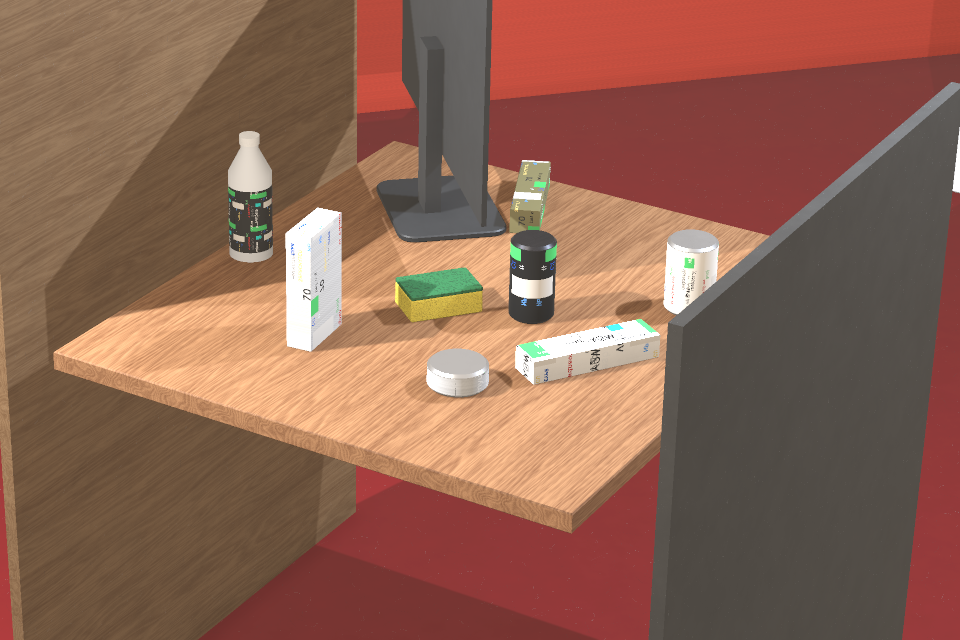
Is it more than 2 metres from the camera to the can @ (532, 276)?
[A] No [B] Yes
B
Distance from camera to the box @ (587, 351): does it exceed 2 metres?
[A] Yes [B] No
A
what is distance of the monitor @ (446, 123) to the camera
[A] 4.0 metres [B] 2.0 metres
A
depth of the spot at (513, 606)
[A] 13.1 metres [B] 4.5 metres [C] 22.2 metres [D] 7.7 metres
B
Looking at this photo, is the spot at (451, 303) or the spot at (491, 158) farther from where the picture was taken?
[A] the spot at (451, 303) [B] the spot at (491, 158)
B
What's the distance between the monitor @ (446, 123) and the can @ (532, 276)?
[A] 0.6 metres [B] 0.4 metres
B
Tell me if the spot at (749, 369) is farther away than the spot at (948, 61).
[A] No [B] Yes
A
